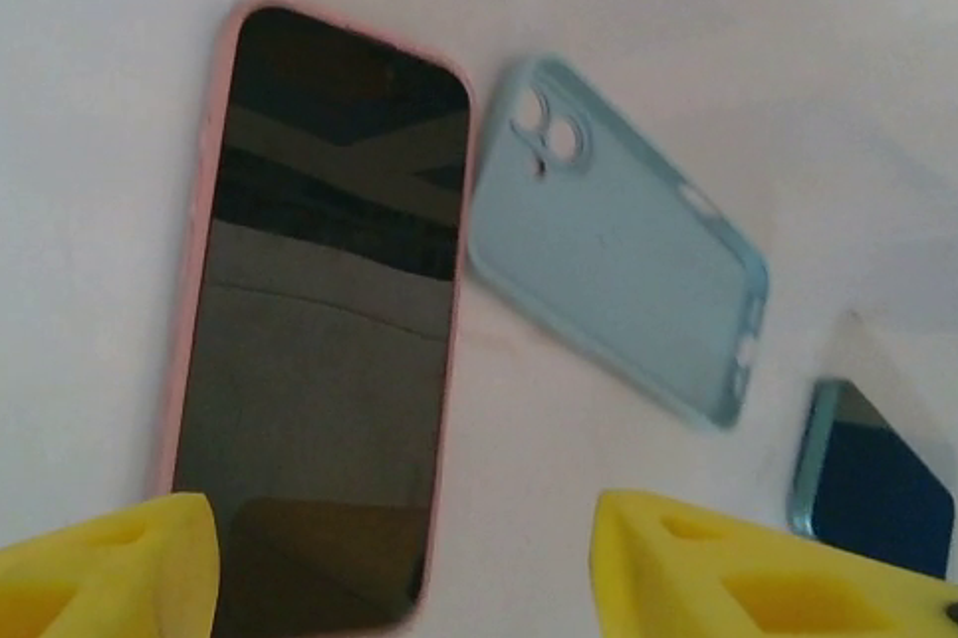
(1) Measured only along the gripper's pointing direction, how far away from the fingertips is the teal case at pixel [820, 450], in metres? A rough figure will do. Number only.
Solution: 0.18
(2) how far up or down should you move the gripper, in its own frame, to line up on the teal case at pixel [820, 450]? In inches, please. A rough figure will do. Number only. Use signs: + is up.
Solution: -6
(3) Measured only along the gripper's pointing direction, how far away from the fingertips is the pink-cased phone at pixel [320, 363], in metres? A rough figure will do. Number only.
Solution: 0.08
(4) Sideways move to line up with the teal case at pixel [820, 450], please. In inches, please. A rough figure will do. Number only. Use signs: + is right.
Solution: 7
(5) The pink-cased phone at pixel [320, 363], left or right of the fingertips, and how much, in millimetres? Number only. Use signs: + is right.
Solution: -18
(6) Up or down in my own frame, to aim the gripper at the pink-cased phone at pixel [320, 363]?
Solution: down
